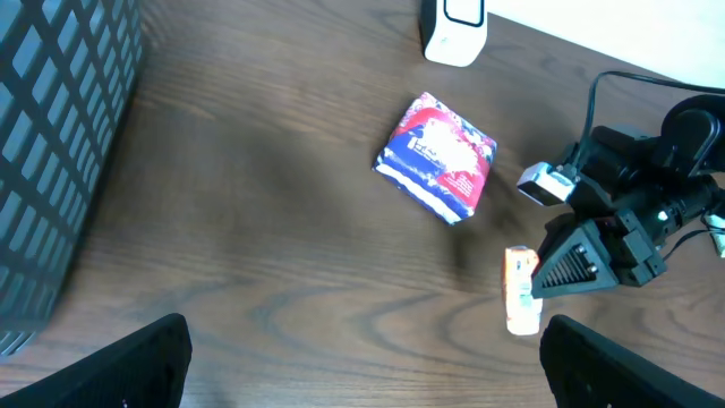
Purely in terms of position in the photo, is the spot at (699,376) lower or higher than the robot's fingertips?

lower

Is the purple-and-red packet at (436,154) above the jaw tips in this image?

yes

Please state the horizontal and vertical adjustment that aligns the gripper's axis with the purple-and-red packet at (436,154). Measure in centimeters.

9.1 to the right, then 7.6 down

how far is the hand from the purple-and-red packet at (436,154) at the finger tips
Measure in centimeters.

39.2

